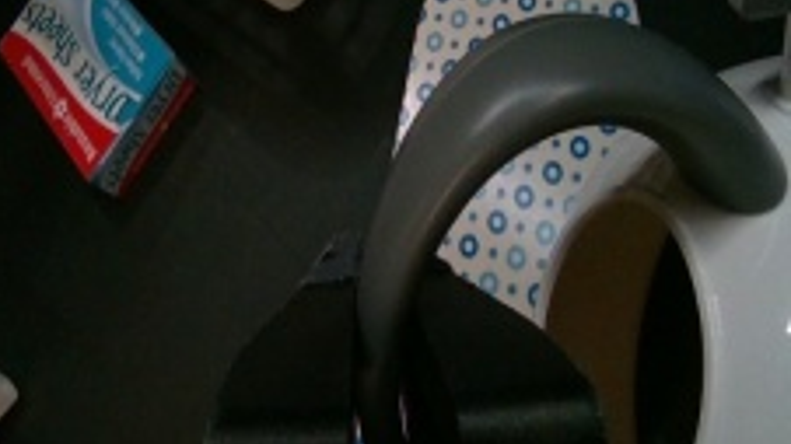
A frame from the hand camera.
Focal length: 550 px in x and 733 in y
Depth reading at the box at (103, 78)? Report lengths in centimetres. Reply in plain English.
Close to 34.7 cm.
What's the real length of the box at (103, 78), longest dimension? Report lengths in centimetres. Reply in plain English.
Maybe 12.4 cm.
